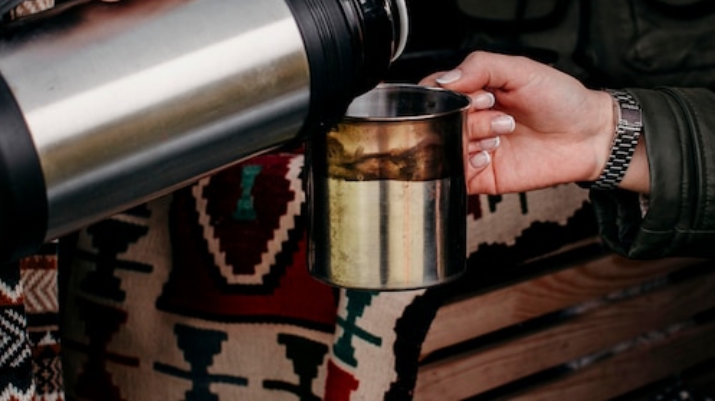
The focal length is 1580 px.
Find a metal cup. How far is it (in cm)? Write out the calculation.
Location: (390, 191)
Opposite edges: (369, 289), (415, 85)
Apparent size = √((415 - 369)² + (289 - 85)²) = 209 px
Physical size ≈ 10.8 cm
Depth = focal length × physical size / apparent size = 1580 × 10.8 / 209 = 81.6 cm
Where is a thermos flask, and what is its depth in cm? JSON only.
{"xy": [138, 82], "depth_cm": 69.7}
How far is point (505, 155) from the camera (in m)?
1.04
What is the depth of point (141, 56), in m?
0.70
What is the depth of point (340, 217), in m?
0.82
